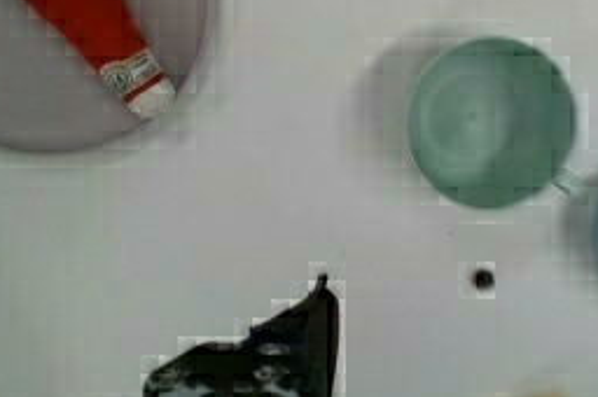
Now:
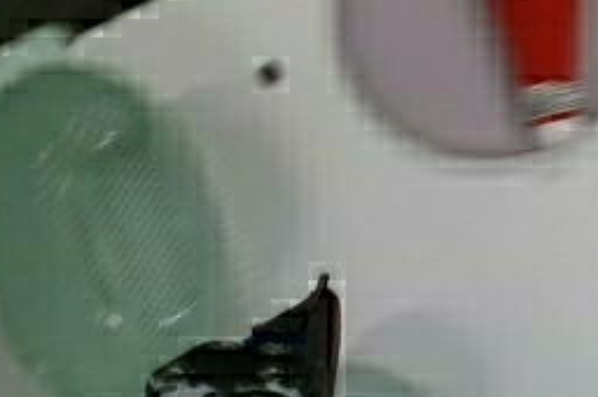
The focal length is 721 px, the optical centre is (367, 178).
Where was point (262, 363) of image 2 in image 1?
on the gripper
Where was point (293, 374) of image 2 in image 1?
on the gripper
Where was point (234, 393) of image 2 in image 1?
on the gripper
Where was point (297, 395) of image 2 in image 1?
on the gripper
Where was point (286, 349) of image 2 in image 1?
on the gripper
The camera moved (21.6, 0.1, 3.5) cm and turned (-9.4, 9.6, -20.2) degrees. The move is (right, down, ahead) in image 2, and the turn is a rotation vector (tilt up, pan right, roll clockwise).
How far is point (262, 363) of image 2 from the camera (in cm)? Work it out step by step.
Same point in image 1: it moves with the camera, so can't triangulate
Estimated depth: about 11.7 cm
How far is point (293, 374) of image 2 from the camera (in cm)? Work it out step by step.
Same point in image 1: it moves with the camera, so can't triangulate
Estimated depth: about 11.4 cm
